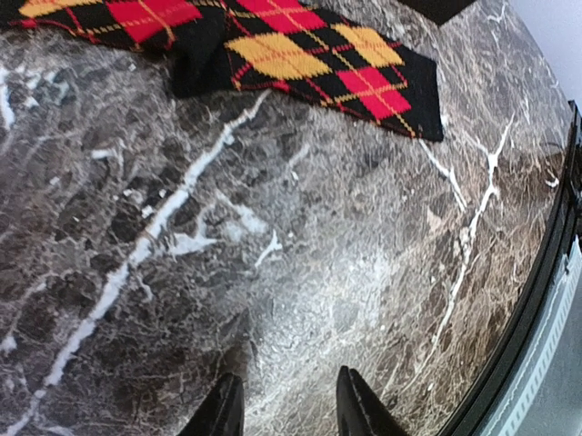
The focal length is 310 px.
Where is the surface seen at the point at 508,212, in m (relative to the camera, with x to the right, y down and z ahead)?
(0.194, -0.006, 0.221)

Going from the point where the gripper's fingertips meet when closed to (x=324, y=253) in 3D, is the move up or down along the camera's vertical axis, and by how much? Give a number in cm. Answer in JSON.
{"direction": "up", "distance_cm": 3.7}

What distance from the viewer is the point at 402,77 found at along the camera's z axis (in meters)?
0.184

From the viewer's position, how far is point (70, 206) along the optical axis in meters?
0.110

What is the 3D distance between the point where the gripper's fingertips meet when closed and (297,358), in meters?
0.047

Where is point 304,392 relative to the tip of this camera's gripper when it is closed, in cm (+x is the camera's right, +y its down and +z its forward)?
(0.8, 3.1, 4.3)

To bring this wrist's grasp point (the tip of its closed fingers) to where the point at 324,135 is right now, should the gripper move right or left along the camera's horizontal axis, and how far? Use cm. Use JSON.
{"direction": "right", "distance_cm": 1.9}

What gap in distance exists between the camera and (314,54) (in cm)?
15.9

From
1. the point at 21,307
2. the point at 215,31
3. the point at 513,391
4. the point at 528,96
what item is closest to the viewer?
the point at 21,307

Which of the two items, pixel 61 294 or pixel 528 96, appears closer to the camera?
pixel 61 294

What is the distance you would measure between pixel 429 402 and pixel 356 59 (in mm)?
224

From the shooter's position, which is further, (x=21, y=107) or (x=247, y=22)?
(x=247, y=22)

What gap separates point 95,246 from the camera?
112mm

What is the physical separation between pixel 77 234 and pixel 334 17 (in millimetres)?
192

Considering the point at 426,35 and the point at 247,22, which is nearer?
the point at 247,22

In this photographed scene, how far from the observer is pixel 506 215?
21.8 centimetres

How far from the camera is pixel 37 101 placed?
107 millimetres

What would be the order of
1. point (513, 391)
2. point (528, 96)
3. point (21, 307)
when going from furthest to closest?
point (528, 96) → point (513, 391) → point (21, 307)

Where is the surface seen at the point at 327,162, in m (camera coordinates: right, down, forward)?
(0.023, -0.029, 0.158)

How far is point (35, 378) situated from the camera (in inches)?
3.63

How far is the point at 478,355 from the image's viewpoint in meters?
0.186

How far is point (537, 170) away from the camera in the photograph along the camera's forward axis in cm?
26.2

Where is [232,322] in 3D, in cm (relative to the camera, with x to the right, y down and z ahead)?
(-2.2, 4.5, 12.9)

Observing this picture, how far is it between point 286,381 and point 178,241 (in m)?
0.082

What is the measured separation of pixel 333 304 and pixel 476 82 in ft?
0.805
